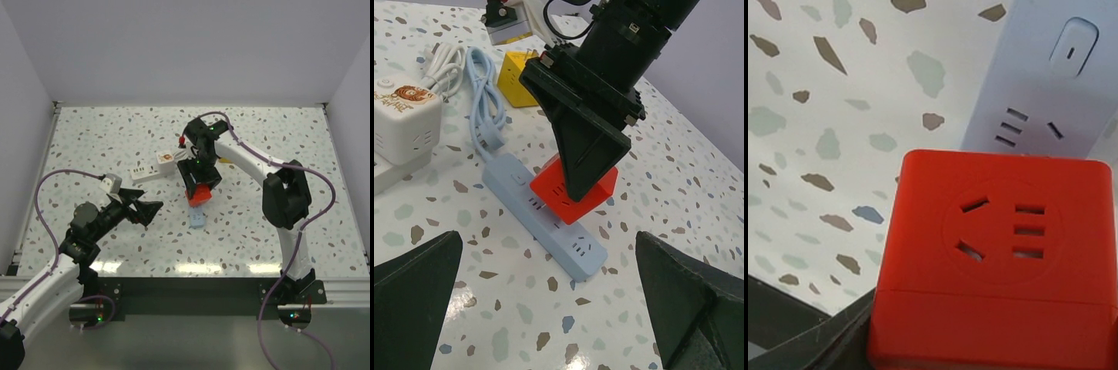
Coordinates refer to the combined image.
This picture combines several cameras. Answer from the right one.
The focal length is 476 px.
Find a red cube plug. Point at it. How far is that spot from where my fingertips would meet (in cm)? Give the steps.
Where the fingertips would meet: at (996, 293), depth ≈ 14.9 cm
Red cube plug: at (998, 265), depth ≈ 11.6 cm
Forward = object depth - fingertip depth = 11.6 - 14.9 = -3.3 cm
Right of the fingertips ≈ 0.1 cm
Down from the fingertips ≈ -1.1 cm
Distance = sqrt(forward^2 + right^2 + down^2) = sqrt((-3.3)^2 + 0.1^2 + (-1.1)^2) = 3.5 cm
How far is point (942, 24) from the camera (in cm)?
17.7
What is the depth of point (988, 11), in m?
0.17
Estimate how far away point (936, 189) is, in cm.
12.6
